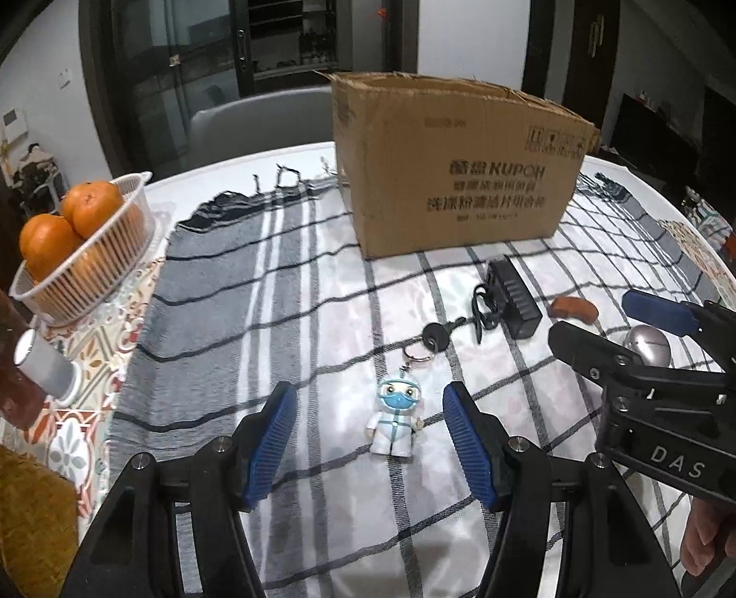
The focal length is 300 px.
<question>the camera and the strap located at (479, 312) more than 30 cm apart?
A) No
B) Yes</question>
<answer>A)</answer>
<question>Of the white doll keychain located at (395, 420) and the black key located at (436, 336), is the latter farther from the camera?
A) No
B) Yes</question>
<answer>B)</answer>
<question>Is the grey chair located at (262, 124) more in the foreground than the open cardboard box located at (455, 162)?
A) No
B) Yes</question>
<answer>A)</answer>
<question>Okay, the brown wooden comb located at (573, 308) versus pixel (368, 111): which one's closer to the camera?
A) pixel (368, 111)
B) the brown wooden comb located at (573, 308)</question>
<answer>A)</answer>
